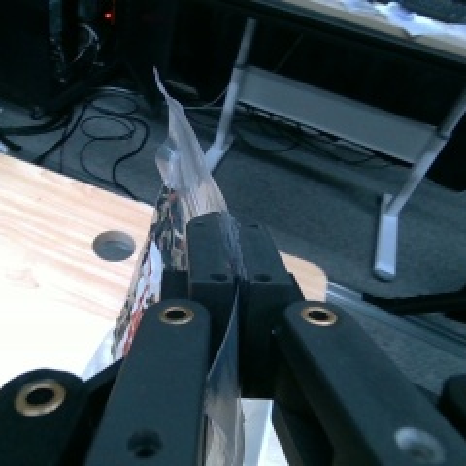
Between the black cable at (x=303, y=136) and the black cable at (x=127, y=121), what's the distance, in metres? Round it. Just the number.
0.80
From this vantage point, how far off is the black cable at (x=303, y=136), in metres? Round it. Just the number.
1.93
